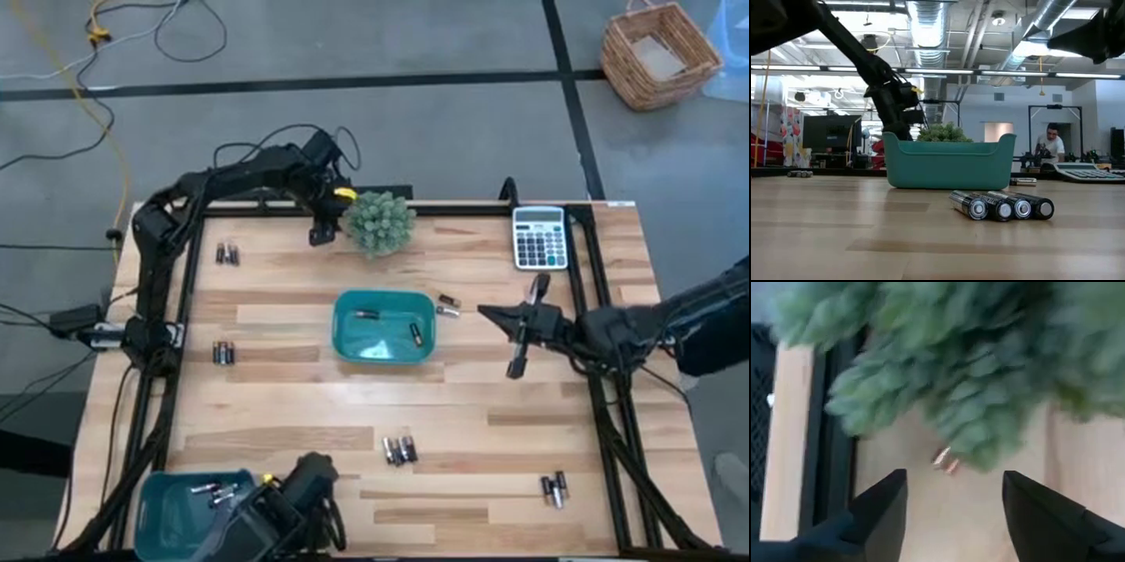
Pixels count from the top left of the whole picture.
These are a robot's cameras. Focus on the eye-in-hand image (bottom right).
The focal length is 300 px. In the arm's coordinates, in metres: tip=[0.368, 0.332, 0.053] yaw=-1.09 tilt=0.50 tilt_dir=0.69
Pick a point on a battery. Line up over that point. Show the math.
Battery: at (945, 459)
Spot straight below the gripper: (961, 482)
Error right in the picture ≈ -0.007 m
Error up in the picture ≈ 0.012 m
Picture right, in the arm's axes = (cos(yaw), sin(yaw)) = (cos(-1.09), sin(-1.09)) = (0.462, -0.887)
Picture up, in the arm's axes = (-sin(yaw), cos(yaw)) = (0.887, 0.462)
Move = error right * picture right + error up * picture up = -0.007 * (0.462, -0.887) + 0.012 * (0.887, 0.462) = (0.007, 0.012) m
Goal = tip + move = (0.368, 0.332) + (0.007, 0.012) = (0.375, 0.344) m
Length of the move = sqrt(0.007^2 + 0.012^2) = 0.014 m
Lined up before moving (within 0.02 m)? 0.014 < 0.02, so yes
